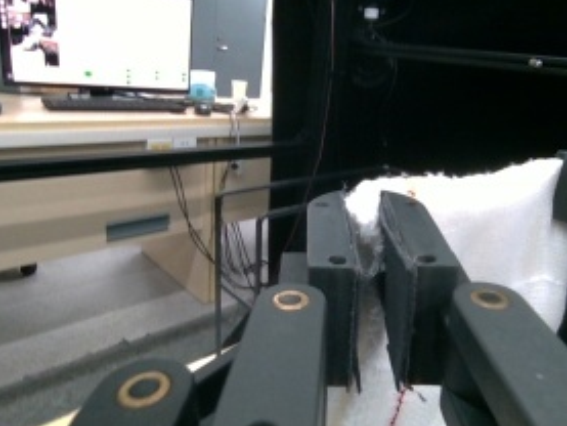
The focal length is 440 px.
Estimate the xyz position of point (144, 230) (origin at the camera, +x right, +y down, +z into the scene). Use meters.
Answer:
(-0.462, 0.057, 1.521)

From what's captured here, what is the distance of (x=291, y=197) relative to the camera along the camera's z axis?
1.452 metres

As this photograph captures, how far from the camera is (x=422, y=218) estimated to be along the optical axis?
0.298 feet

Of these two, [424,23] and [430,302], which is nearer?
[430,302]

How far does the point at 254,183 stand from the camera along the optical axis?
67.13 inches

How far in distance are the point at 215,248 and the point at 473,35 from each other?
1.109m

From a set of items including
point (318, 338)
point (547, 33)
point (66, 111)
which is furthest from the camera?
point (66, 111)

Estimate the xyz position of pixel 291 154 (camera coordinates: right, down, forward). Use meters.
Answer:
(0.029, -0.184, 1.395)

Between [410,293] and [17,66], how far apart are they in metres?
1.700

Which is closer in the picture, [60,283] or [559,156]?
[559,156]

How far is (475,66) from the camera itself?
1.079 metres

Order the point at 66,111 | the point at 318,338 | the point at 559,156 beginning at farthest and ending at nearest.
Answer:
the point at 66,111 → the point at 559,156 → the point at 318,338

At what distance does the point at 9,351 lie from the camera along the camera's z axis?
1.448m

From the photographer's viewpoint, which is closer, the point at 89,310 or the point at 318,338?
the point at 318,338

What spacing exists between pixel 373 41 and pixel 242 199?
0.740m

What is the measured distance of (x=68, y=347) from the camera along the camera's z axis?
1.482 m

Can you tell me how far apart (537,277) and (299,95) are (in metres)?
1.280

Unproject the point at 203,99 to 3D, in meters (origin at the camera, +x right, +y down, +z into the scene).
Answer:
(-0.325, -0.470, 1.847)

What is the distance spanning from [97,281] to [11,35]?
3.120ft

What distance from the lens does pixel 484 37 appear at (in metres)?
1.108

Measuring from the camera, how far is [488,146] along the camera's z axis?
1.168 m

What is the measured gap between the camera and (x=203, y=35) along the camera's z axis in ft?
14.892

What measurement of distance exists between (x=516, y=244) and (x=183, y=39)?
1.703 m
